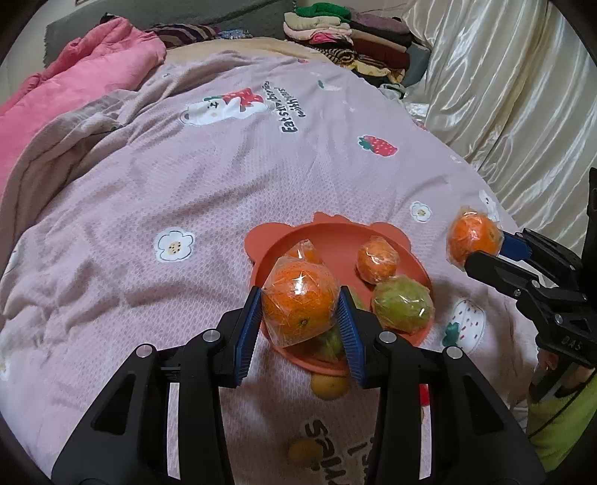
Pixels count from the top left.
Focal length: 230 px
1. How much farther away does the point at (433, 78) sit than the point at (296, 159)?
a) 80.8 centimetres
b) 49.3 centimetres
a) 80.8 centimetres
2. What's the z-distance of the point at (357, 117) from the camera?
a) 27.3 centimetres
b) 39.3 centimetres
b) 39.3 centimetres
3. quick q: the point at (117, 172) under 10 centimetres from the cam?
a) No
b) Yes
a) No
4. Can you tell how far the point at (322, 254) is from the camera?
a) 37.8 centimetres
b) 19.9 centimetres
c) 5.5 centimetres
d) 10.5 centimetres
b) 19.9 centimetres
